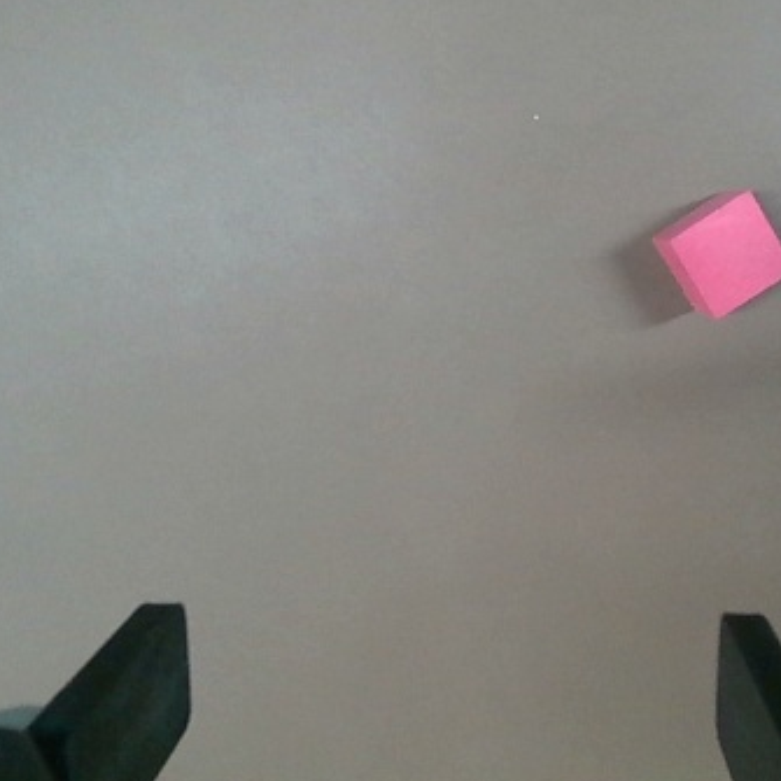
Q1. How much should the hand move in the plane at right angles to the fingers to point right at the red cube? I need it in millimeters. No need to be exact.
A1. Right by 143 mm, then up by 70 mm.

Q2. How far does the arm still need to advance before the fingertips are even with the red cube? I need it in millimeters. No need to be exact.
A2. 408 mm.

